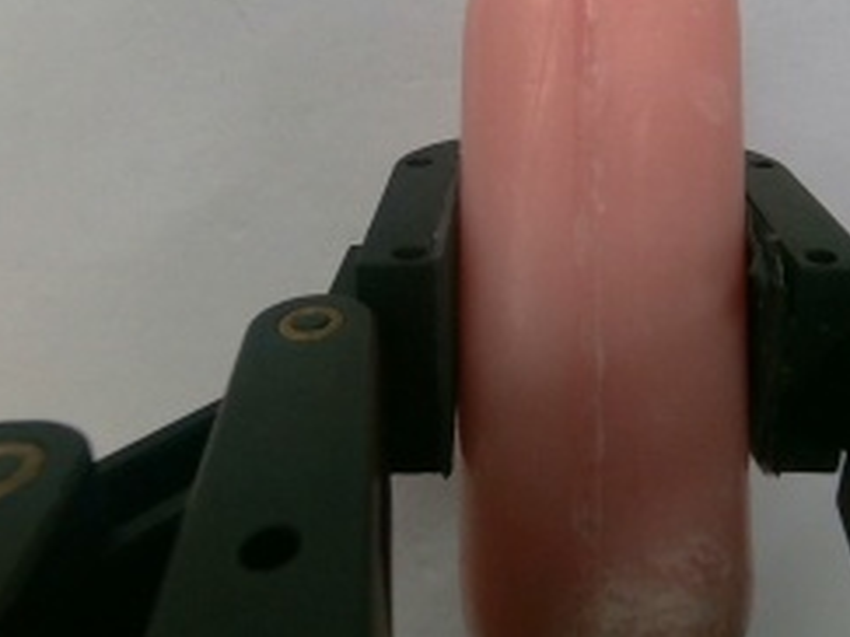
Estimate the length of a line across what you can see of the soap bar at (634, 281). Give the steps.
True size ~ 3.0 cm
Edges: (463, 281), (743, 281)
Size in the image = 743 - 463 = 280 px
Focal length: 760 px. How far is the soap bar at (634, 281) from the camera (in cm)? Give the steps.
Distance = focal length * true size / size in the image = 760 * 3.0 / 280 = 8.1 cm
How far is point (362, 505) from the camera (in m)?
0.054
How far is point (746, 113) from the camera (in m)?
0.129
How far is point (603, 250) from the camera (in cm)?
7.6
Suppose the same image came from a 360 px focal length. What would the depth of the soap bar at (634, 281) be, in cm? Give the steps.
Distance = focal length * true size / size in the image = 360 * 3.0 / 280 = 3.9 cm
